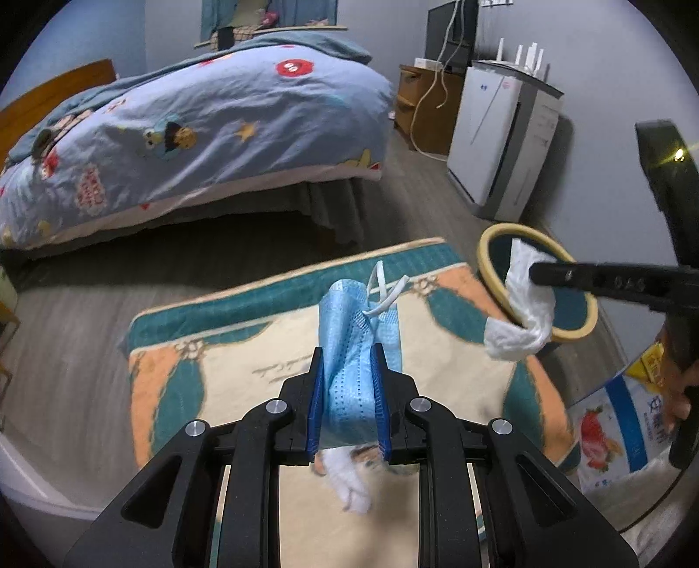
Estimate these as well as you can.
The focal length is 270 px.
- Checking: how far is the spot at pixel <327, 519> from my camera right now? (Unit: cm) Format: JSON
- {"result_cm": 18.2}
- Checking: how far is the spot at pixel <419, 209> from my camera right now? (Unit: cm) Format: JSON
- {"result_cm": 93.3}
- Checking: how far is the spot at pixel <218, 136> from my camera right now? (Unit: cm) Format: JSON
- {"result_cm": 44.0}
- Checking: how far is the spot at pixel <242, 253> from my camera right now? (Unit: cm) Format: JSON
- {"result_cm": 72.7}
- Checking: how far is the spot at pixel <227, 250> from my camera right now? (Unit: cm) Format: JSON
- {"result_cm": 73.3}
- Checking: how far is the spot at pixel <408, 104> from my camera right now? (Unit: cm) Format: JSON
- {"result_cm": 121.3}
